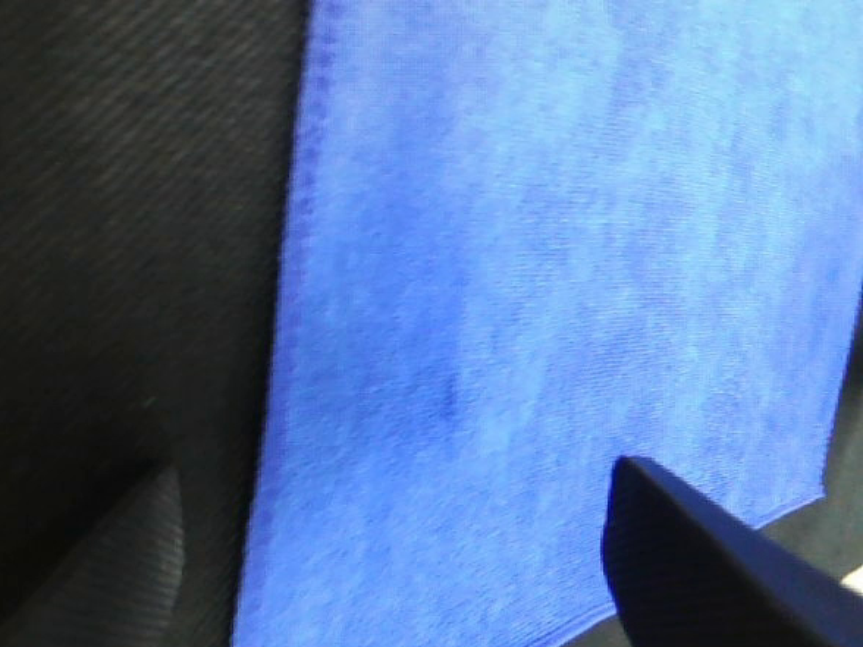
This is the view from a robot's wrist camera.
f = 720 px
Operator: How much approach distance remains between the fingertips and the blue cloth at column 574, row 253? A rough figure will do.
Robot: 3 inches
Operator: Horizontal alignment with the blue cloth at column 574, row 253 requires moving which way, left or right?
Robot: right
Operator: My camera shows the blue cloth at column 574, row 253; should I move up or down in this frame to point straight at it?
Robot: up
